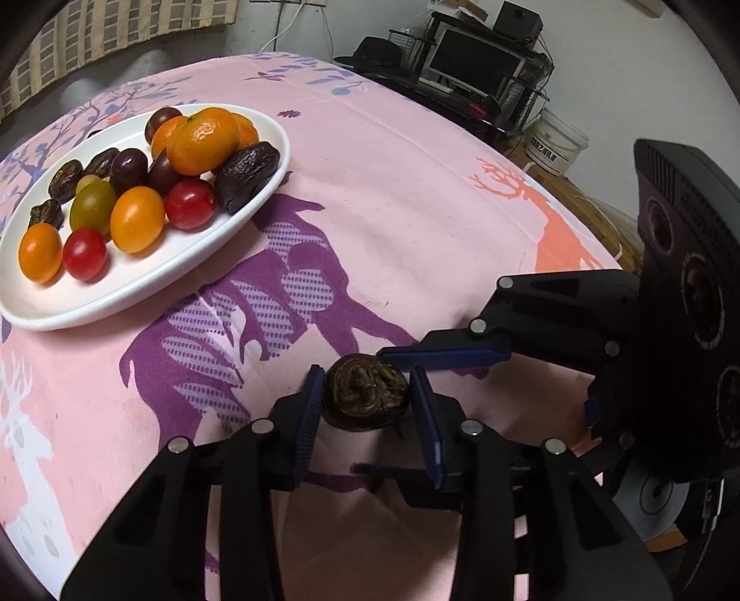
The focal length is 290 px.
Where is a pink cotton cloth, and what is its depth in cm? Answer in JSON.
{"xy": [393, 194], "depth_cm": 21.3}
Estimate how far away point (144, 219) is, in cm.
11.1
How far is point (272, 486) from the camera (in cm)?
6.3
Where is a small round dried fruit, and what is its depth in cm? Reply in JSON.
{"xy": [365, 393], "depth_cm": 10.8}
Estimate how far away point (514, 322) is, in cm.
11.0
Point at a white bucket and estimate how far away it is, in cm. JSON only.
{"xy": [555, 145], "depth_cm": 86.5}
